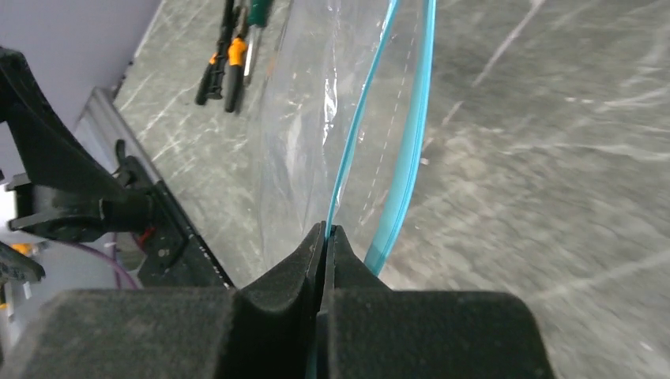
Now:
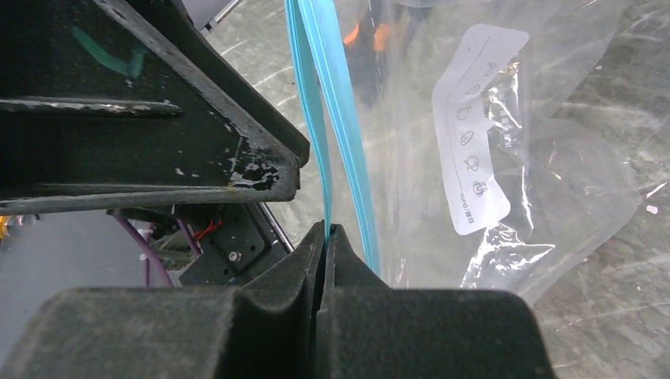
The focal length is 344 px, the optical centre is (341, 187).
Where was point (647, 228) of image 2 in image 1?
[421, 178]
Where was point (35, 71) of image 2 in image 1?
moved
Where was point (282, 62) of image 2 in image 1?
[178, 87]
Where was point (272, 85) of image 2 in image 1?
[175, 108]
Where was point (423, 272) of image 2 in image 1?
[282, 242]
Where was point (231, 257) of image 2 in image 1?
[160, 253]
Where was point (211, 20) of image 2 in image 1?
[131, 57]
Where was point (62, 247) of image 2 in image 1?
[64, 267]
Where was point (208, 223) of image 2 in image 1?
[144, 230]
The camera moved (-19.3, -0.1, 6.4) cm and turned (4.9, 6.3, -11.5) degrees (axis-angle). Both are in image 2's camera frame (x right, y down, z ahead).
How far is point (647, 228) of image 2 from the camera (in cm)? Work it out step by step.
In image 1: (421, 178)
Lens distortion: small
Corrected for the turn = (421, 178) rotated by (-4.9, -6.3, 11.5) degrees = (380, 219)
Shift in x = 380 - 647 = -267 px
Pixels from centre = 380 - 341 = 39 px
Depth = (focal length * move right - pixels from centre * move ahead) / shift = (344 * (-19.3) - 39 * 6.4) / (-267) = (-6639.2 - 249.6) / (-267) = -6888.8 / (-267) = 25.8 cm
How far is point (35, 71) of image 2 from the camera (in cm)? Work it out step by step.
In image 1: it moved, so can't triangulate
Depth: about 7.9 cm
